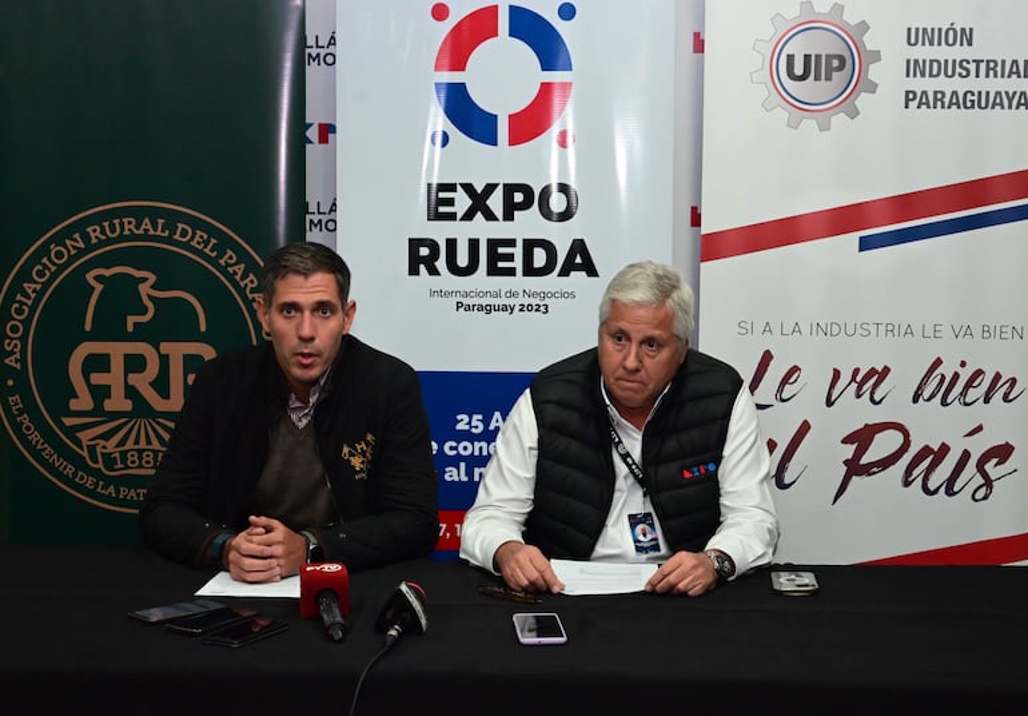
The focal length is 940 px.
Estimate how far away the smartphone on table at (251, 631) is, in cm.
152.7
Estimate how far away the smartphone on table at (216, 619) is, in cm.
156.9
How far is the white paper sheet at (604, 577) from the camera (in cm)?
187.1
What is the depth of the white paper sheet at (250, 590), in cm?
179.1
